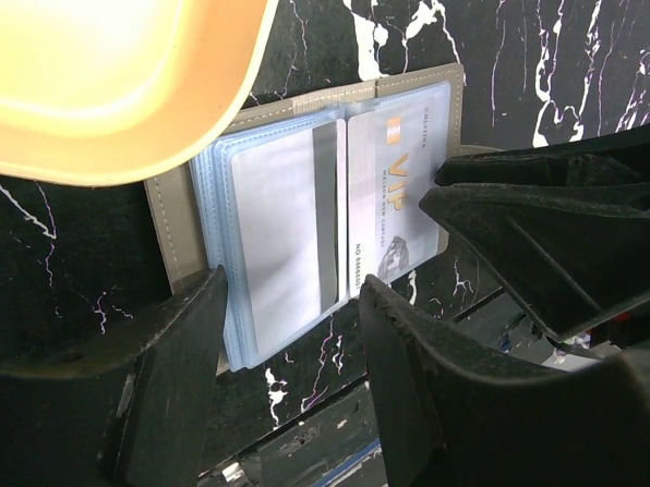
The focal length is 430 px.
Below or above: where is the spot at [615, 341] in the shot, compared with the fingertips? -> The spot at [615, 341] appears below the fingertips in the shot.
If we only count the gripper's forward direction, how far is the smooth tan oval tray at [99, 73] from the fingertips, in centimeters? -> Estimated 3cm.
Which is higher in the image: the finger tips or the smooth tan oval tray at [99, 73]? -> In the image, the smooth tan oval tray at [99, 73] appears higher than the finger tips.
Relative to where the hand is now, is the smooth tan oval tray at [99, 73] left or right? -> Confirmed: left.
